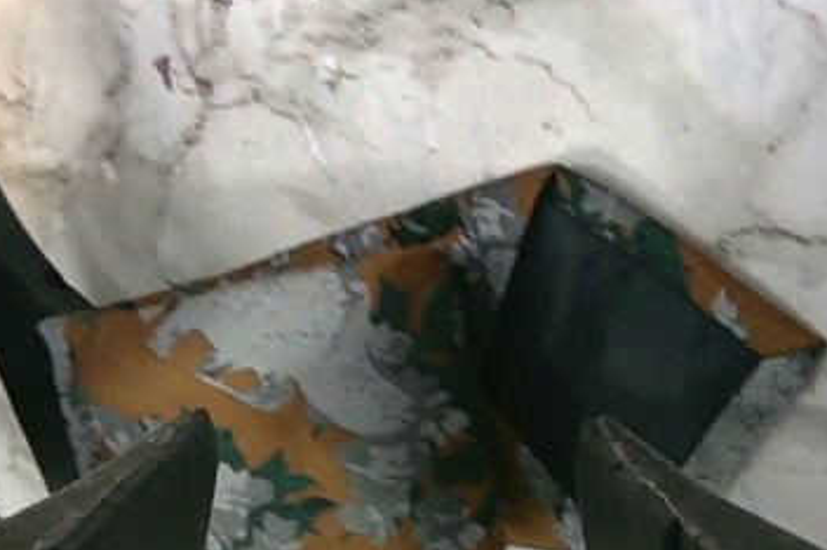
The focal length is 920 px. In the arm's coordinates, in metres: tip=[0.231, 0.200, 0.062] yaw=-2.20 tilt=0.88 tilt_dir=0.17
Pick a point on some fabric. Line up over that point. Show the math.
Fabric: at (377, 475)
Spot straight below the gripper: (529, 371)
Error right in the image ≈ -0.013 m
Error up in the image ≈ -0.014 m
Image right, in the arm's axes = (cos(yaw), sin(yaw)) = (cos(-2.20), sin(-2.20)) = (-0.589, -0.808)
Image up, in the arm's axes = (-sin(yaw), cos(yaw)) = (0.808, -0.589)
Move = error right × image right + error up × image up = -0.013 × (-0.589, -0.808) + (-0.014) × (0.808, -0.589) = (-0.004, 0.019) m
Goal = tip + move = (0.231, 0.200) + (-0.004, 0.019) = (0.227, 0.219) m
Length of the move = √((-0.004)² + 0.019²) = 0.019 m
Lined up already (within 0.02 m)? 0.019 < 0.02, so yes
